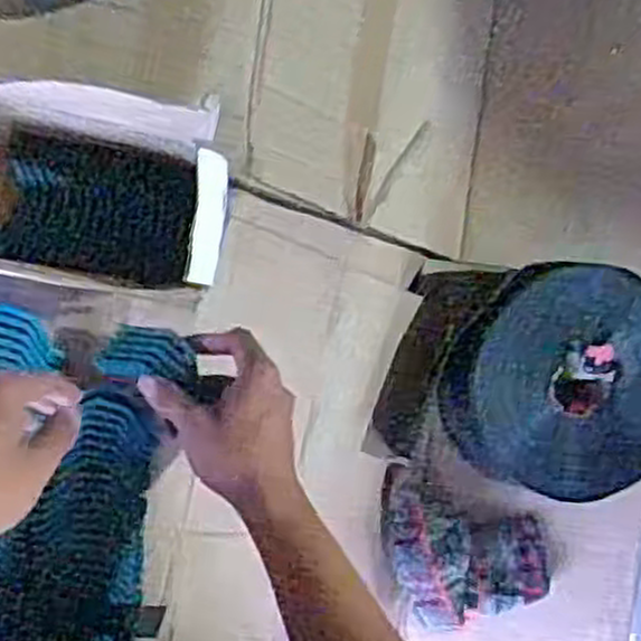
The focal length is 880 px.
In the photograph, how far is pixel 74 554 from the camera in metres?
0.609

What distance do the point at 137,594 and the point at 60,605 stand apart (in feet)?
0.180

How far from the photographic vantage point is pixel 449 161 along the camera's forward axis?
92.0 centimetres

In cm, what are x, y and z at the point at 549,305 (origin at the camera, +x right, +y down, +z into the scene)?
(21.3, -1.1, 86.3)

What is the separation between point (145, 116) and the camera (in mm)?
521

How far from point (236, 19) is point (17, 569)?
0.431 m

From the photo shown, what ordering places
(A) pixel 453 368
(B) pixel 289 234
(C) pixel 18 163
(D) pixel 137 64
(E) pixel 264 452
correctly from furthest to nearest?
(A) pixel 453 368 → (B) pixel 289 234 → (D) pixel 137 64 → (C) pixel 18 163 → (E) pixel 264 452

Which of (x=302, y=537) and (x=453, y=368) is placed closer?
(x=302, y=537)

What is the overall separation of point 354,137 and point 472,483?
0.348 metres

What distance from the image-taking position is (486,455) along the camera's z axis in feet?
2.870

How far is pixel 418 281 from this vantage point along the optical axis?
899mm

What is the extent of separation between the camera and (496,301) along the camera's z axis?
0.868 meters

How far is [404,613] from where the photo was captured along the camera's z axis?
2.844ft

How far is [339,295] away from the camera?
796mm

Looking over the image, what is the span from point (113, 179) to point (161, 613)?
0.313m

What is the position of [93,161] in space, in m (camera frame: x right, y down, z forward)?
(-0.153, -0.106, 0.593)

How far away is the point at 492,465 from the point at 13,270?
524mm

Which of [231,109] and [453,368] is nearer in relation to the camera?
[231,109]

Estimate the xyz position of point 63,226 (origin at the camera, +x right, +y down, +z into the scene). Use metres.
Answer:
(-0.176, -0.064, 0.596)

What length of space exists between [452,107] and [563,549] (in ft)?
1.504

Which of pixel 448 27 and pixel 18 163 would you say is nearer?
pixel 18 163

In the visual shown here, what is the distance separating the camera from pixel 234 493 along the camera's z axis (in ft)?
1.706

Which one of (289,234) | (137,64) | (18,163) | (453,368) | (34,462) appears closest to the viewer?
(34,462)
